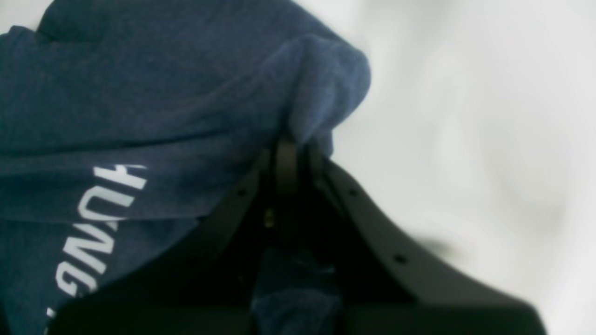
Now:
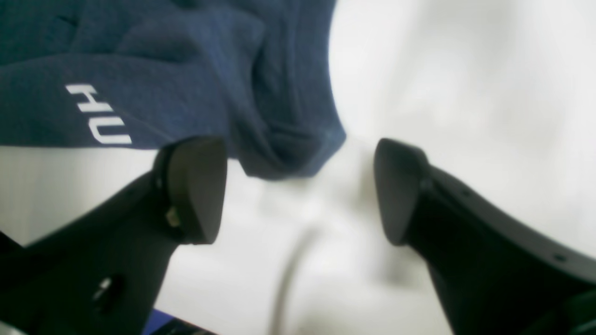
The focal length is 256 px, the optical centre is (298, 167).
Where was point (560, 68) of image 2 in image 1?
out of view
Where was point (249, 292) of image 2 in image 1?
out of view
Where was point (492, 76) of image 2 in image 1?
out of view
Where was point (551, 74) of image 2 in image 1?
out of view
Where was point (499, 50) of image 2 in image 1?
out of view
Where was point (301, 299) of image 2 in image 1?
out of view
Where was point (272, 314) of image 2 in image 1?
out of view
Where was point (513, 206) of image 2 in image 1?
out of view
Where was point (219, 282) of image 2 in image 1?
out of view
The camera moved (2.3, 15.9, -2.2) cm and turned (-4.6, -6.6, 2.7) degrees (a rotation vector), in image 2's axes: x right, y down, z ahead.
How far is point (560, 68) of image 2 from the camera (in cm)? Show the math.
Match in image 1: out of view, so can't triangulate
Estimated depth ~ 12.9 cm
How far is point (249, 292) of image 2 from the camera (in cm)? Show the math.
Match in image 1: out of view, so can't triangulate
Estimated depth ~ 19.3 cm
